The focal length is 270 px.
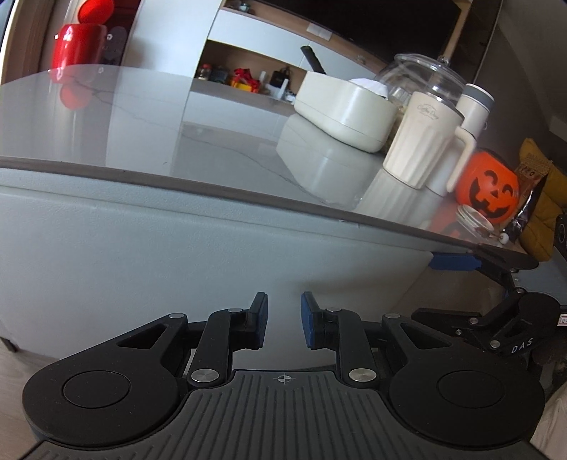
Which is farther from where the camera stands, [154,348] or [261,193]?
[261,193]

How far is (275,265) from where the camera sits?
0.176m

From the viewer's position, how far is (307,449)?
0.121 feet

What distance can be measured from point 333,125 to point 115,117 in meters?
0.326

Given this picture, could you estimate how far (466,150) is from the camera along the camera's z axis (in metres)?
0.291

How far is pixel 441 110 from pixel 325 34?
1.559 m

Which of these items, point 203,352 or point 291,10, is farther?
point 291,10

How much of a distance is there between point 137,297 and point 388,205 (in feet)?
0.723

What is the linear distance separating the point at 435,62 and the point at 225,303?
56.1 cm

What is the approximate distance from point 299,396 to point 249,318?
0.051 meters

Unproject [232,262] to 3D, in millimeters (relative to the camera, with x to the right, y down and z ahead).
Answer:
(-32, 20, 164)

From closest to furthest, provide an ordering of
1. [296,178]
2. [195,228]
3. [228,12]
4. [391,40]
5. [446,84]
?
1. [195,228]
2. [296,178]
3. [446,84]
4. [228,12]
5. [391,40]

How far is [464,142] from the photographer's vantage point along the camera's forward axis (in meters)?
0.294

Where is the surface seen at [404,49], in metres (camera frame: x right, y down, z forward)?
(0.879, -1.315, 1.457)

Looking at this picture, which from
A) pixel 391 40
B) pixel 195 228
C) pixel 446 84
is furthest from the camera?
pixel 391 40

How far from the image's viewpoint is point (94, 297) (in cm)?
14.6

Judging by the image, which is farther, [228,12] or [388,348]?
[228,12]

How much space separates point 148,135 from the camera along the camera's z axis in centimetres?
16.2

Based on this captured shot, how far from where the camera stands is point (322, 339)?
97 millimetres

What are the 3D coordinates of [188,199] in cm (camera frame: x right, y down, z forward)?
(-5.0, -1.6, 13.4)

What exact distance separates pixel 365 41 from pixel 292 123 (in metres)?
1.583

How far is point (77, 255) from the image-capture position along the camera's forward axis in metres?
0.127

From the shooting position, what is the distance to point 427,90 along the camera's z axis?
0.430 m
